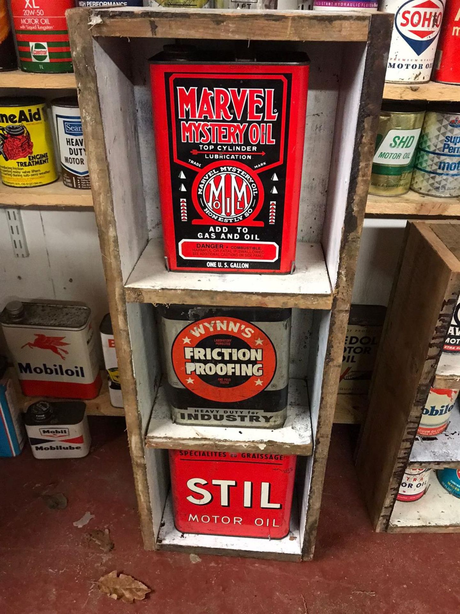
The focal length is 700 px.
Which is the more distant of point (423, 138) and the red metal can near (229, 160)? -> Point (423, 138).
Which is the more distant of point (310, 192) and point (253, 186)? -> Point (310, 192).
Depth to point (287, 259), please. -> Approximately 84.8 centimeters.
